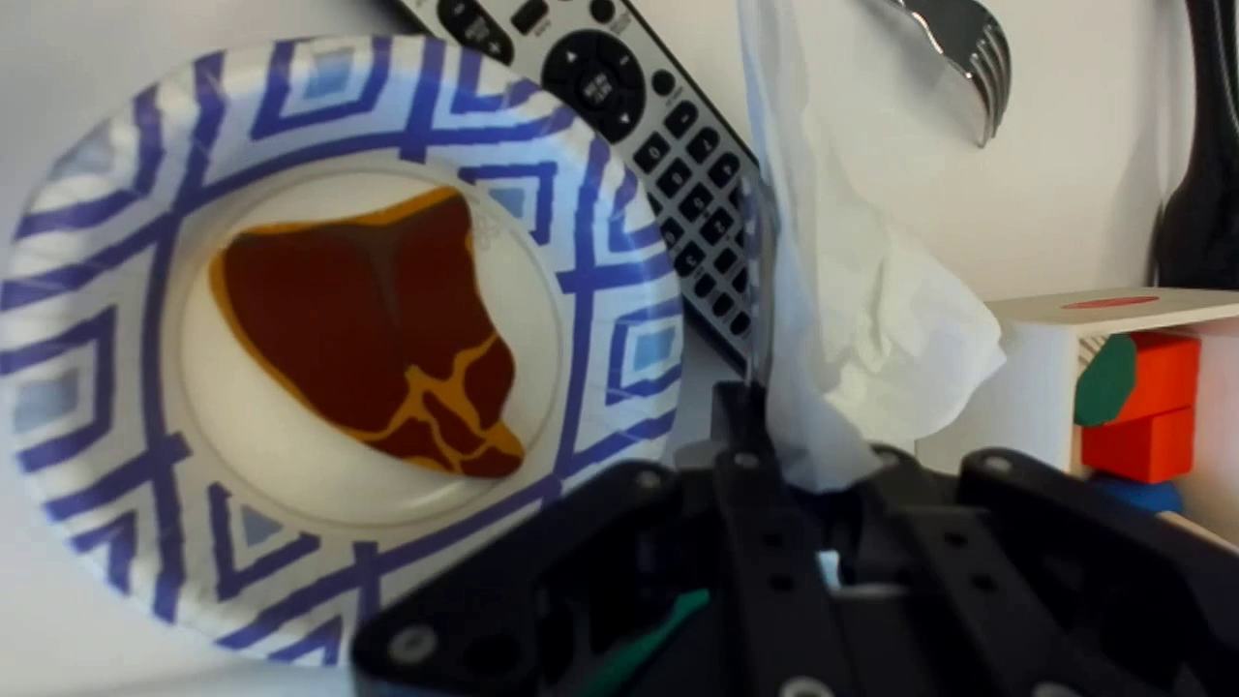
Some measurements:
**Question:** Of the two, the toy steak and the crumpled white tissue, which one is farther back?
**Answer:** the toy steak

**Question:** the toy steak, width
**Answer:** 60 mm

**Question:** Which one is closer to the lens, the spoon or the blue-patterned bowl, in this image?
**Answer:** the spoon

